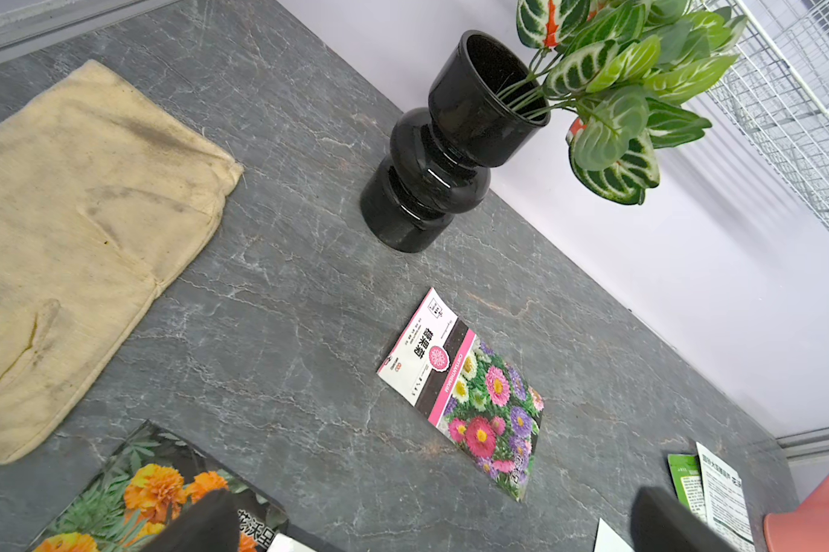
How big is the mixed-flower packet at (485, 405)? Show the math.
True span: about 17.0 cm
Edge pixels: (404, 330), (534, 451)
Apparent span = sqrt((534 - 404)^2 + (451 - 330)^2) = 178 px
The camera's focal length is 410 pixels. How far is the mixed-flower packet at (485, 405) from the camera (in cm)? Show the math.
Distance from the camera = focal length * true span / apparent span = 410 * 17.0 / 178 = 39.2 cm
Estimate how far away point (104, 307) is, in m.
0.253
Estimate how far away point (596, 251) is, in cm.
62.8
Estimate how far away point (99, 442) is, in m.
0.228
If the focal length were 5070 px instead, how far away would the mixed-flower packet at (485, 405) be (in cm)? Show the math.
Distance from the camera = focal length * true span / apparent span = 5070 * 17.0 / 178 = 484.2 cm
